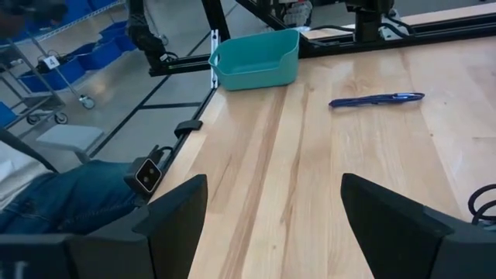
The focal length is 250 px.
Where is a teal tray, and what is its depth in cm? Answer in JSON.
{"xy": [256, 60], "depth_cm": 63.7}
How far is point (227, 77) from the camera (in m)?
0.553
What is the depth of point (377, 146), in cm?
36.1
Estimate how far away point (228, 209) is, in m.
0.345
